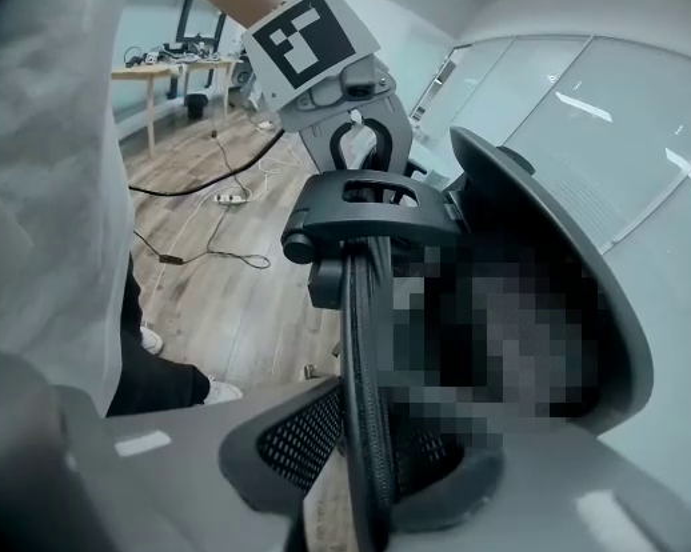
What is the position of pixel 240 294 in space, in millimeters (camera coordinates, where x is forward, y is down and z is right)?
(1123, 100, -613)

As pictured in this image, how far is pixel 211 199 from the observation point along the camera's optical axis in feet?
4.665

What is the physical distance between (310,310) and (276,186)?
1300 mm

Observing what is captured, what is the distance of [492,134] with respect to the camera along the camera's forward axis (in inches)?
57.56

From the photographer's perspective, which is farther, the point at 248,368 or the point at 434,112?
the point at 434,112

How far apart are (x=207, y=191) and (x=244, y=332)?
1239 millimetres

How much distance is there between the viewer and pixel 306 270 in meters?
1.403

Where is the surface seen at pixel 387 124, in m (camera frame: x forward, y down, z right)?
(0.162, -0.142, 0.036)

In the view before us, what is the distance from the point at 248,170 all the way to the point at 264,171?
16.0 cm

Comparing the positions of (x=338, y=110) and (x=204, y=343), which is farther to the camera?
(x=204, y=343)

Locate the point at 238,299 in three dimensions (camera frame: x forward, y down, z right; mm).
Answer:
(1100, 129, -618)

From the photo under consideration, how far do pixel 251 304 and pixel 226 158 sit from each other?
1.688 m

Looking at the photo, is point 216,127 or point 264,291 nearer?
point 264,291

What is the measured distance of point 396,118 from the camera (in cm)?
15.7

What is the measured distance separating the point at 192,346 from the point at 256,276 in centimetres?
54.0

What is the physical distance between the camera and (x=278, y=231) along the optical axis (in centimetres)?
151.3

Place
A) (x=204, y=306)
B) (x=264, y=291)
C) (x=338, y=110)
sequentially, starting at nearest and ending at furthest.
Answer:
(x=338, y=110), (x=204, y=306), (x=264, y=291)

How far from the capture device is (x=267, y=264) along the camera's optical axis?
1309mm

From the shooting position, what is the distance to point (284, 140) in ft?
8.161

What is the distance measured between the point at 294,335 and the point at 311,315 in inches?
6.66

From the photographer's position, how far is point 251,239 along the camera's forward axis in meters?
1.373

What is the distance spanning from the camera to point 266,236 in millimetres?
1439

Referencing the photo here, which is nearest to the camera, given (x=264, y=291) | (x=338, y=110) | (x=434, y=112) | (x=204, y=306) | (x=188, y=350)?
(x=338, y=110)
